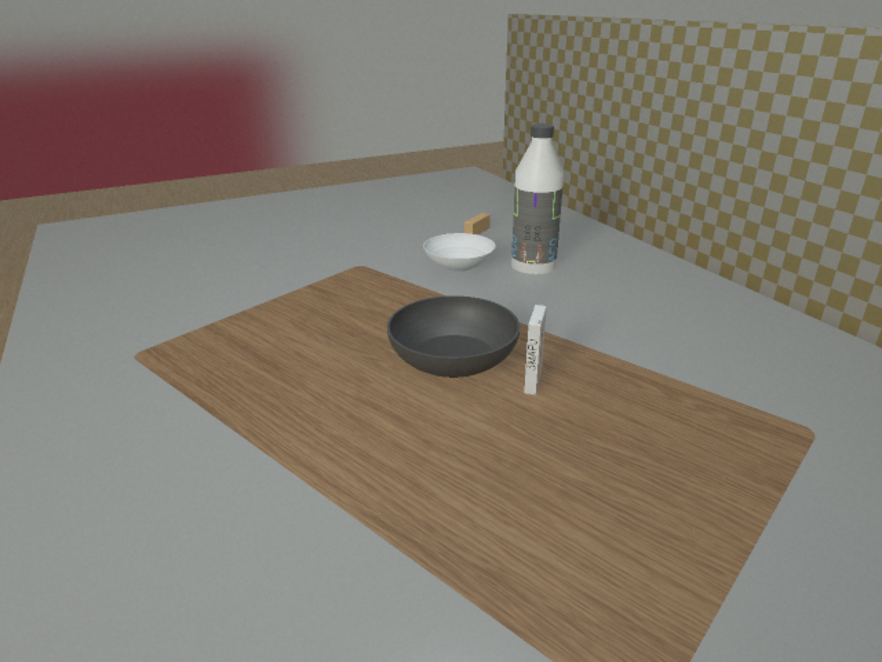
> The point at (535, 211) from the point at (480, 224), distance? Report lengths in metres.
Approximately 0.193 metres.
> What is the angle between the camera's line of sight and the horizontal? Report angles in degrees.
Approximately 28°.
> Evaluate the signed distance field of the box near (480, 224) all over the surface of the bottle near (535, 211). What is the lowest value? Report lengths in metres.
Approximately 0.110 metres.
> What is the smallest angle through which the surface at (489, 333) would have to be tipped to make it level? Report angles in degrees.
Approximately 43°.
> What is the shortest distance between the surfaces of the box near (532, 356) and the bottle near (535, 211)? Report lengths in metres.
Approximately 0.260 metres.
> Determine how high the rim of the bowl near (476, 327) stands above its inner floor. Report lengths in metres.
Approximately 0.037 metres.
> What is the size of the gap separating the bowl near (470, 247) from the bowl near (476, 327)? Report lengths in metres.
Approximately 0.143 metres.
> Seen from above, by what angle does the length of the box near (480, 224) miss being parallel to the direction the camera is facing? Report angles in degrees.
Approximately 34°.
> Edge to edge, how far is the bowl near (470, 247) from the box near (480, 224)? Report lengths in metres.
Approximately 0.064 metres.
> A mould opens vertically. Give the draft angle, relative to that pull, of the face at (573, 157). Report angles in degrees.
Approximately 0°.
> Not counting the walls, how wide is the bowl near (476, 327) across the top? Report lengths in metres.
Approximately 0.134 metres.
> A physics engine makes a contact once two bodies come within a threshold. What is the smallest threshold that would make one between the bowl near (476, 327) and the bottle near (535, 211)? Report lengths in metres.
Approximately 0.186 metres.
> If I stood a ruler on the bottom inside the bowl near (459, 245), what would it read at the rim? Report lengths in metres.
Approximately 0.028 metres.
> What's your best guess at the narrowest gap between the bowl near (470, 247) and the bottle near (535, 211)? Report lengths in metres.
Approximately 0.024 metres.
